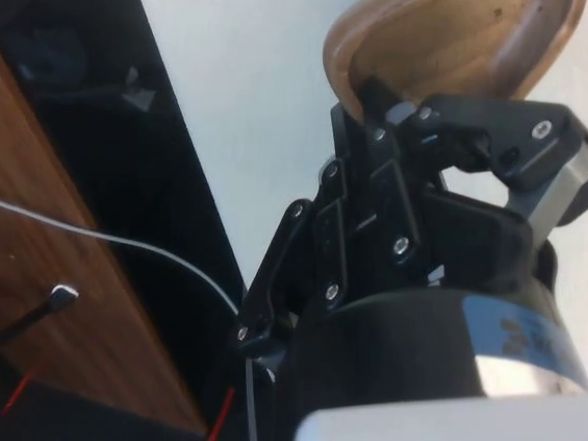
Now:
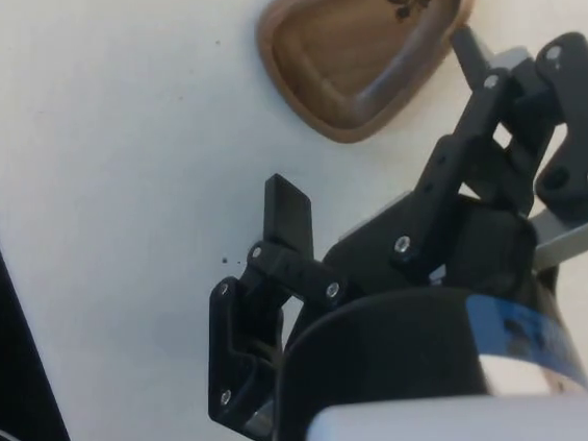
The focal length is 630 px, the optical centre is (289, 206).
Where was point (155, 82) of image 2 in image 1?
out of view
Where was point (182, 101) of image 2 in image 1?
out of view
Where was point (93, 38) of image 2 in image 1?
out of view
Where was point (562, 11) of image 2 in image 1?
out of view
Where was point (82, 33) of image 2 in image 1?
out of view
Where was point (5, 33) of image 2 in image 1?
out of view
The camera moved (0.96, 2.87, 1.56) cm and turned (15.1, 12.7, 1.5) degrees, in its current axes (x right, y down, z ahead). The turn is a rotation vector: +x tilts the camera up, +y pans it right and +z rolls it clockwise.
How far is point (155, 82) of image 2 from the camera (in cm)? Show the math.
Same point in image 1: out of view, so can't triangulate
Estimated depth ≈ 32.9 cm
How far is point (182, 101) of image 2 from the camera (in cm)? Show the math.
Same point in image 1: out of view, so can't triangulate
Estimated depth ≈ 33.2 cm
